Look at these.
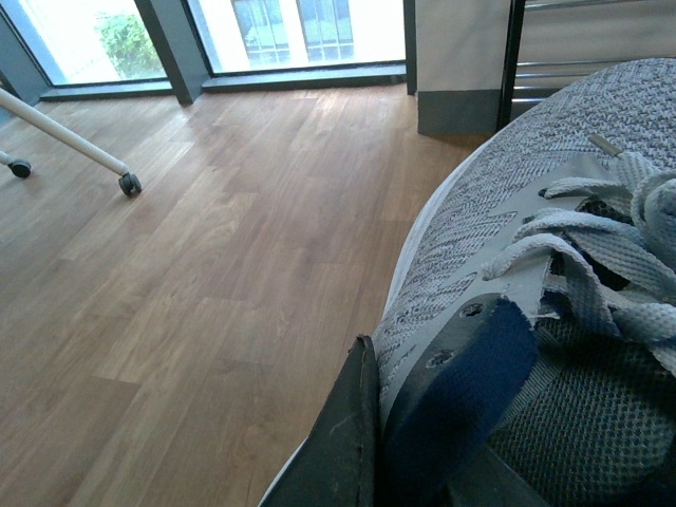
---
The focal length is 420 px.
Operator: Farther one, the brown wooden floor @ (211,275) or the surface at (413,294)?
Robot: I'd go with the brown wooden floor @ (211,275).
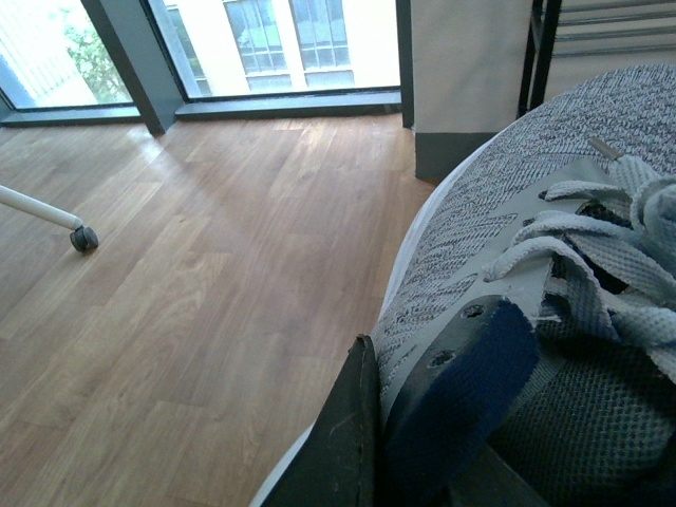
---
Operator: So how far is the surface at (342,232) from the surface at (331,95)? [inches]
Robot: My estimate is 26.1 in.
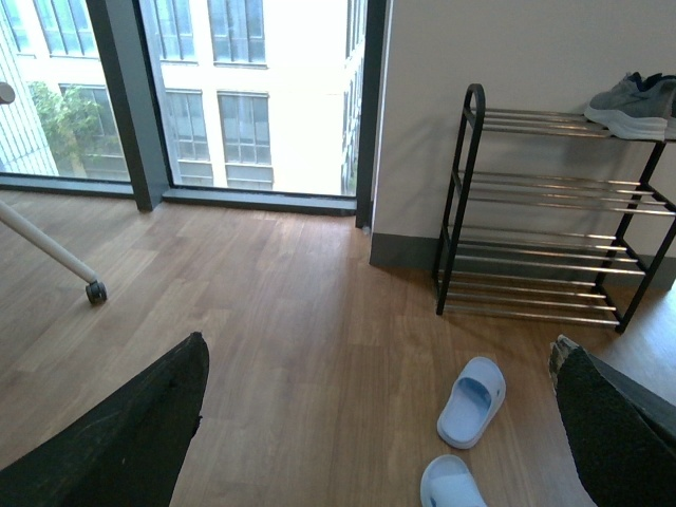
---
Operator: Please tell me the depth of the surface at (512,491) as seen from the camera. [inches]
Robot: I'd say 25.0 in.
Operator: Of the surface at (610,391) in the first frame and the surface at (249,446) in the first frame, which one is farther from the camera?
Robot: Probably the surface at (249,446) in the first frame.
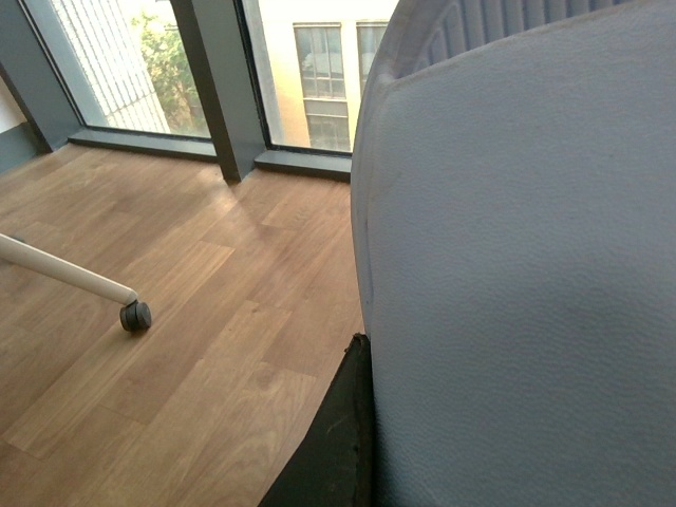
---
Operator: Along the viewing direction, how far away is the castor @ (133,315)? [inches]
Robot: About 32.8 in.
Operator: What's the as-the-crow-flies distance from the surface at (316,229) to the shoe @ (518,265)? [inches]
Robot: About 38.4 in.
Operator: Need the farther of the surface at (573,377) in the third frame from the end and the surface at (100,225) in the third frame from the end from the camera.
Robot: That would be the surface at (100,225) in the third frame from the end.
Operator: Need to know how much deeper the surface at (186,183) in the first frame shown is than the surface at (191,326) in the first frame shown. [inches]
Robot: Something like 15.1 in.
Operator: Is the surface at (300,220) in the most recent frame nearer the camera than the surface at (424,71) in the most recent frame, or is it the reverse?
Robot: The surface at (424,71) in the most recent frame, by the look of it.
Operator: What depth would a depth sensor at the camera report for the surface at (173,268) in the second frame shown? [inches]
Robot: Somewhere near 35.7 in.
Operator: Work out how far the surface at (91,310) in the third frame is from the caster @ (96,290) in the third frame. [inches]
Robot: Best guess: 1.9 in.
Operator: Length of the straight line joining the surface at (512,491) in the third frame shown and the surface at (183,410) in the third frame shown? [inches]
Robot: Just about 27.7 in.
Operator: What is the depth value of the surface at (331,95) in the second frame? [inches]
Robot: The surface at (331,95) in the second frame sits about 52.9 in away.
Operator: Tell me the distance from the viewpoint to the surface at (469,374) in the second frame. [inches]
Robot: Approximately 2.5 in.
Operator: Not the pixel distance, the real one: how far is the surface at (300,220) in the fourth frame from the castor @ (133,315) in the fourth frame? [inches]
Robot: It comes to 17.6 in.
